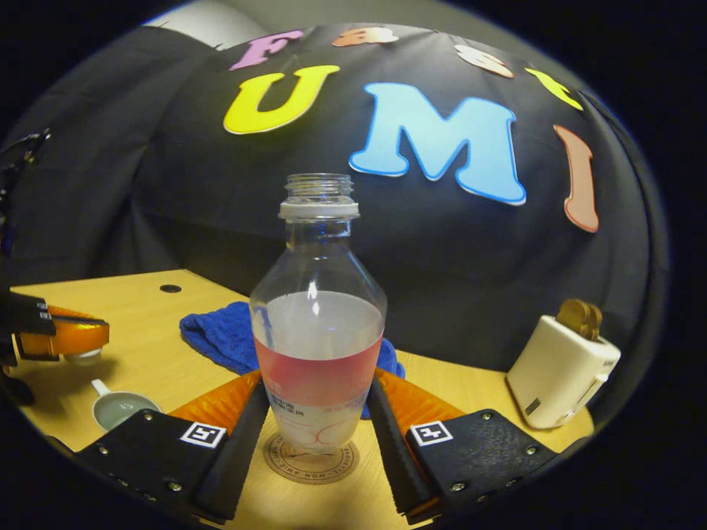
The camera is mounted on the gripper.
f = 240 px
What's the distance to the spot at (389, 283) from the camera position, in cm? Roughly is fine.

Approximately 45 cm.

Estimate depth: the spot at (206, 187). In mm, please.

That's 535 mm.

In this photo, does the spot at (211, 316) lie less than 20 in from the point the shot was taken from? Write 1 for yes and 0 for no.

1

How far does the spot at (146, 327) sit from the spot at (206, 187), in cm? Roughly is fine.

About 46 cm apart.

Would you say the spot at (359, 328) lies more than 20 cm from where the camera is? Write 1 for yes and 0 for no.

0

